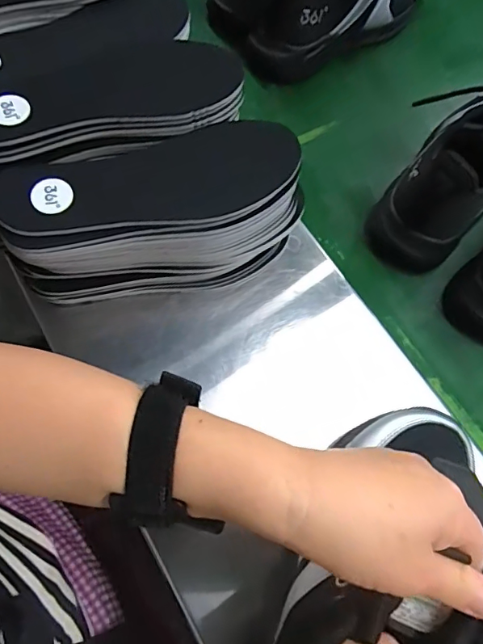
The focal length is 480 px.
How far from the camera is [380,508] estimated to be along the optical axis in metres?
0.20

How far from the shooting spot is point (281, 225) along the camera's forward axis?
364 mm

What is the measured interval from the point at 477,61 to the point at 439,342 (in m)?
0.35

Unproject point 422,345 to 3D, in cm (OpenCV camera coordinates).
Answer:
(15.6, 2.0, 42.9)

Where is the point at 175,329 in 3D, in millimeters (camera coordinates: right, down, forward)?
(-60, 7, 424)

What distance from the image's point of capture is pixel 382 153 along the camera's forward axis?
0.50 meters

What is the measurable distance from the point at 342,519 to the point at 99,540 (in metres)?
0.31

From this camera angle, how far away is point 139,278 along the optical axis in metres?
0.36

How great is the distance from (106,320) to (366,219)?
0.857ft

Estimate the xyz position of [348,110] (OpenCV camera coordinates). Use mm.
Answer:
(113, -226, 514)

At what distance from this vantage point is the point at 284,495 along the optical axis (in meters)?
0.20

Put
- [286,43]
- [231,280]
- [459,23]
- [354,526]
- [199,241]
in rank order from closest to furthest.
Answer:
[354,526]
[199,241]
[231,280]
[286,43]
[459,23]

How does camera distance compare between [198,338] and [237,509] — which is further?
[198,338]

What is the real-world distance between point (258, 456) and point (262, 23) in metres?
0.46

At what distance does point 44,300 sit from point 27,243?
79mm

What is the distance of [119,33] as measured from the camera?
0.37 metres

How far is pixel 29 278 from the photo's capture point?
0.35 m

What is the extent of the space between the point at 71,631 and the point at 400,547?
234 mm

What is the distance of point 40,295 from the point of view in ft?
1.17

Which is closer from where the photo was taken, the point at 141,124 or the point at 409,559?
the point at 409,559

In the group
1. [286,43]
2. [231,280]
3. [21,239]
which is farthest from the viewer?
[286,43]

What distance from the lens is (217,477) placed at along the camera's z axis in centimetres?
20.5

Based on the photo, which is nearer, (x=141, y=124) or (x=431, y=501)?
(x=431, y=501)
